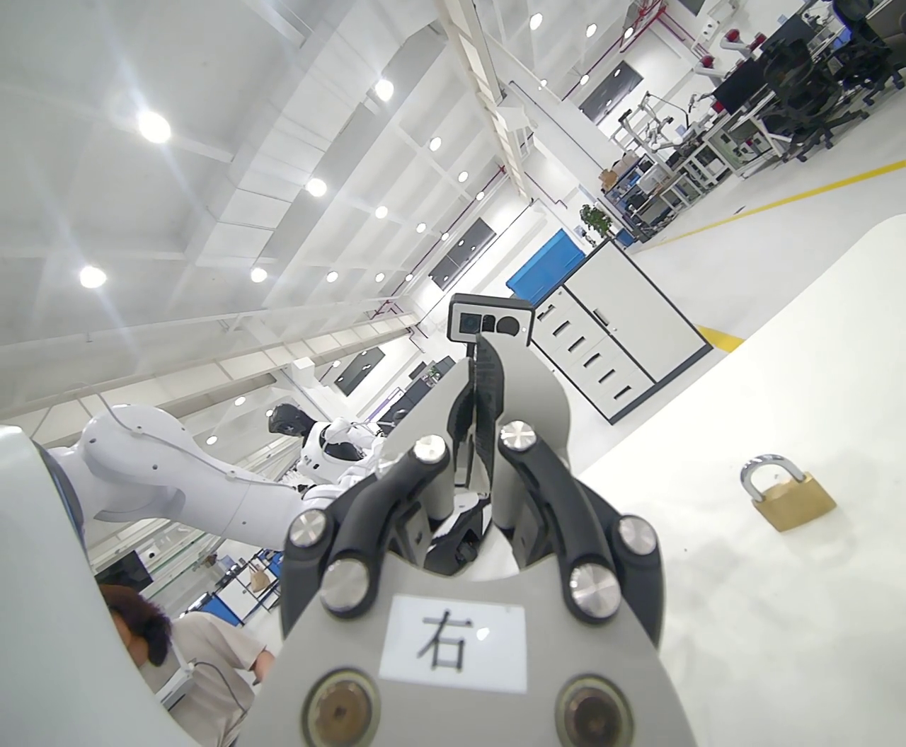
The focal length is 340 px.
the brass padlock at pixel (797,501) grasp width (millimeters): 42
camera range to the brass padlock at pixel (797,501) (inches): 9.0
